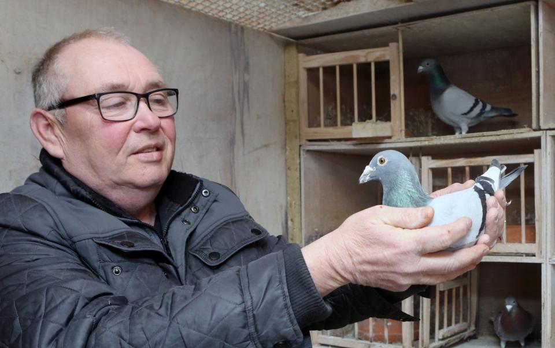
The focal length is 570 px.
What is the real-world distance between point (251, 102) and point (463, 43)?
0.93 metres

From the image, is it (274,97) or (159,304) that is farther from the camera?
(274,97)

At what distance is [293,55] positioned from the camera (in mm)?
2246

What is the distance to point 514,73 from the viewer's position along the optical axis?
2.40 meters

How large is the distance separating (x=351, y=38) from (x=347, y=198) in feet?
2.36

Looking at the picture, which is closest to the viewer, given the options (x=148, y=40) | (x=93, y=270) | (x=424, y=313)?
(x=93, y=270)

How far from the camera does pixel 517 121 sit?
2.40m

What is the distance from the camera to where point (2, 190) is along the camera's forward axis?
133cm

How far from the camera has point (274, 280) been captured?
31.0 inches

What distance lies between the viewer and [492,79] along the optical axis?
8.11ft

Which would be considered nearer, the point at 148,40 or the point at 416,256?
the point at 416,256

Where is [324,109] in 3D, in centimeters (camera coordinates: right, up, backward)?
(20, 27, -242)

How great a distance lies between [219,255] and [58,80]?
1.53 ft

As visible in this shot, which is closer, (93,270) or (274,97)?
(93,270)

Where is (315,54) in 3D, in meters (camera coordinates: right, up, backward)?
(0.16, 0.51, -2.40)

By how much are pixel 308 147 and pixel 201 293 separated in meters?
1.47

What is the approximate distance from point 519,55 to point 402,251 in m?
1.90

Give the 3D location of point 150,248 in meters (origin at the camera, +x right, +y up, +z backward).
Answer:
(-0.23, -0.13, -1.01)

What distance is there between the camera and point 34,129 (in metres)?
1.15

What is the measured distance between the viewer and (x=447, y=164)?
76.9 inches

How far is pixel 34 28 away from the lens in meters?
1.39

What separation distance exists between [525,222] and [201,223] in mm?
1698

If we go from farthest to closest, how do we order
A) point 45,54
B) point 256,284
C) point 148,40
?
point 148,40 > point 45,54 > point 256,284
